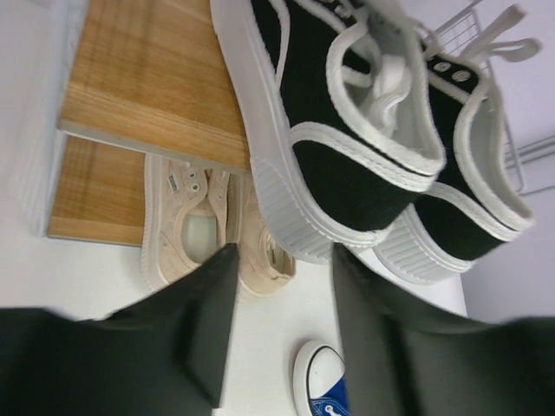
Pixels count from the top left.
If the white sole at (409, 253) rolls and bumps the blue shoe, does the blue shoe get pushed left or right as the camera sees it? left
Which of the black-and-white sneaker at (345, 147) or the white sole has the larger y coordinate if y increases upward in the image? the black-and-white sneaker
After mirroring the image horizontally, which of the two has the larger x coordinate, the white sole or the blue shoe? the blue shoe
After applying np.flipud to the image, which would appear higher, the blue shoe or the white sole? the blue shoe
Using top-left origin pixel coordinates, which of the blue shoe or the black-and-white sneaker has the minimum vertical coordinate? the black-and-white sneaker
